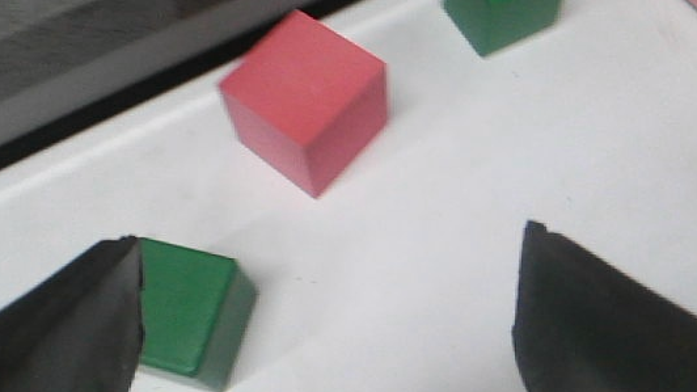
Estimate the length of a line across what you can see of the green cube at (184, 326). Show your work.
Actual span ≈ 5.0 cm
Opposite edges: (173, 376), (202, 252)
Apparent span = √((202 - 173)² + (376 - 252)²) = 127 px
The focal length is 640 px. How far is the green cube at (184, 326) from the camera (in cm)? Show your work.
Distance from the camera = focal length · actual span / apparent span = 640 · 5.0 / 127 = 25.2 cm
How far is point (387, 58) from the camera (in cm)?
38.1
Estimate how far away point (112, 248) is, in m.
0.110
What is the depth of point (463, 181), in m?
0.335
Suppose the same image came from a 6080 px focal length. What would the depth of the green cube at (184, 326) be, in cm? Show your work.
Distance from the camera = focal length · actual span / apparent span = 6080 · 5.0 / 127 = 239.4 cm
